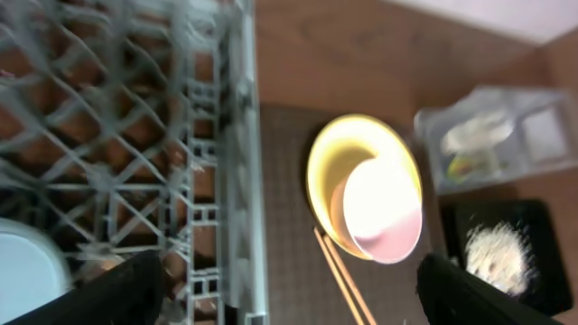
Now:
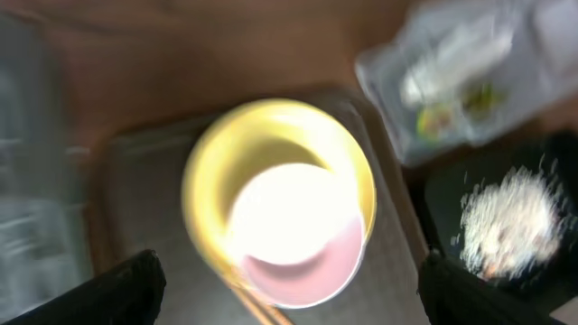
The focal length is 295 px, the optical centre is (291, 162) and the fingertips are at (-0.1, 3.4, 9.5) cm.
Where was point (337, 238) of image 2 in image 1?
[399, 223]
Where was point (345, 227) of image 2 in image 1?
[405, 216]
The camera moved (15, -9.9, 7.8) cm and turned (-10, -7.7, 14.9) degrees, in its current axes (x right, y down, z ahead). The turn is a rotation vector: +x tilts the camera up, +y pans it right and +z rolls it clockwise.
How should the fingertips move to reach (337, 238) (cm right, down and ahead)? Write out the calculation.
In image 1: (399, 223)
Lens distortion: small
Without the rotation = (399, 223) rotated by (10, 7.7, -14.9) degrees = (451, 137)
Parallax in x = 451 - 337 = 114 px
Pixels from centre = 451 - 291 = 160 px
Depth = (focal length * move right - pixels from centre * move ahead) / parallax = (295 * 15 - 160 * 7.8) / 114 = (4425 - 1248) / 114 = 3177 / 114 = 27.9 cm
Right of the camera = (x - centre x) * depth / focal length = (337 - 291) * 27.9 / 295 = 4.4 cm
Down from the camera = (y - centre y) * depth / focal length = (238 - 162) * 27.9 / 295 = 7.2 cm
From the fingertips = (right, down, depth) - fingertips = (4.4, 7.2, 27.9) - (-0.1, 3.4, 9.5) = (4.5, 3.8, 18.4) cm
Between the fingers? no
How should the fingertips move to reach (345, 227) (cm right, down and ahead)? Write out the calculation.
In image 1: (405, 216)
Lens distortion: small
Without the rotation = (405, 216) rotated by (10, 7.7, -14.9) degrees = (456, 128)
Parallax in x = 456 - 345 = 111 px
Pixels from centre = 456 - 291 = 165 px
Depth = (focal length * move right - pixels from centre * move ahead) / parallax = (295 * 15 - 165 * 7.8) / 111 = (4425 - 1287) / 111 = 3138 / 111 = 28.3 cm
Right of the camera = (x - centre x) * depth / focal length = (345 - 291) * 28.3 / 295 = 5.2 cm
Down from the camera = (y - centre y) * depth / focal length = (227 - 162) * 28.3 / 295 = 6.2 cm
From the fingertips = (right, down, depth) - fingertips = (5.2, 6.2, 28.3) - (-0.1, 3.4, 9.5) = (5.3, 2.8, 18.8) cm
Between the fingers? no
